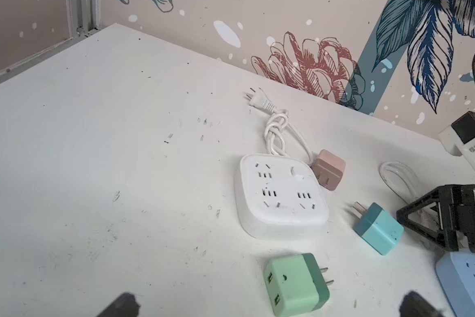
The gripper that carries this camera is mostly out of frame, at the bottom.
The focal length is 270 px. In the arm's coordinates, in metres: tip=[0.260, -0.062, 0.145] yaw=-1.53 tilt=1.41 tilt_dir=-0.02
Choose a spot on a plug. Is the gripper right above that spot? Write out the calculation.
Plug: at (378, 228)
Spot straight below the gripper: below the picture
Offset right in the picture ≈ 0.177 m
Offset up in the picture ≈ 0.156 m
Picture right, in the arm's axes = (cos(yaw), sin(yaw)) = (cos(-1.53), sin(-1.53)) = (0.041, -0.999)
Picture up, in the arm's axes = (-sin(yaw), cos(yaw)) = (0.999, 0.041)
Move = offset right × picture right + offset up × picture up = 0.177 × (0.041, -0.999) + 0.156 × (0.999, 0.041) = (0.163, -0.170) m
Target = tip + move = (0.260, -0.062) + (0.163, -0.170) = (0.423, -0.232) m
Length of the move = √(0.163² + (-0.170)²) = 0.236 m
Lined up (within 0.02 m)? 0.236 ≥ 0.02, so no
